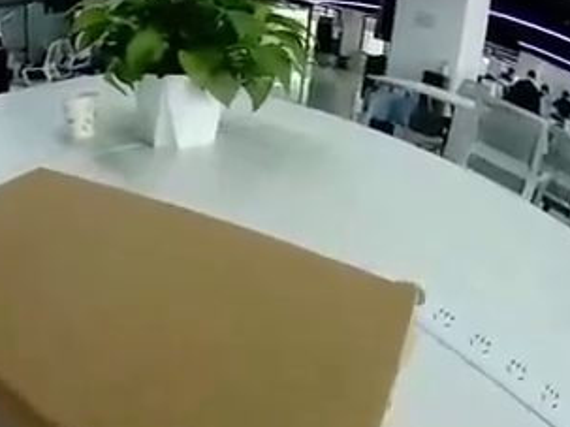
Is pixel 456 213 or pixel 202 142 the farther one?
pixel 202 142

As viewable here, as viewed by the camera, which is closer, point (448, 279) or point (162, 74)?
point (448, 279)

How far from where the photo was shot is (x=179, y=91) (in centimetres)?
58.2

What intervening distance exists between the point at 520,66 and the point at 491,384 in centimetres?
701.2

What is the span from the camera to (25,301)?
135 millimetres

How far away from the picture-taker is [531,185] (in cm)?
195.9

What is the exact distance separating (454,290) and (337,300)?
267 mm

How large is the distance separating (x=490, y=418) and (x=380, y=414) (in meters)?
0.188

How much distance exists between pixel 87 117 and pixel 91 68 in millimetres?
5126

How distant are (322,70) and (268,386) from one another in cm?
660.2

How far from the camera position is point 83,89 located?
47.38 inches

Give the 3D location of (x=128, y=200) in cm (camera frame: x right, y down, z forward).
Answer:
(-9.2, -1.0, 22.4)

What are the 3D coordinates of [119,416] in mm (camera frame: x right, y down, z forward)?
(-48, 60, 99)

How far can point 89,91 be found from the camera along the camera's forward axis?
1167mm

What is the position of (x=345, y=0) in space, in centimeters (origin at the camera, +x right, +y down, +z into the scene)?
(110.6, -352.9, 584.9)

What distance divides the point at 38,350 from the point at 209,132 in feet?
1.889

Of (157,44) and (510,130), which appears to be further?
(510,130)

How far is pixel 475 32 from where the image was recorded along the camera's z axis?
15.711ft

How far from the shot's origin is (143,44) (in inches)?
18.37

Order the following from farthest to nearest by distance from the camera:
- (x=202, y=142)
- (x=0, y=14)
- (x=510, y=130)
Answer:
(x=0, y=14) → (x=510, y=130) → (x=202, y=142)

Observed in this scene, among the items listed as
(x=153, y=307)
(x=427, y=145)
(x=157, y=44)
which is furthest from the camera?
(x=427, y=145)

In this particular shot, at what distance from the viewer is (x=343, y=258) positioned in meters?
0.398

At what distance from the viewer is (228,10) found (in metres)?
0.522
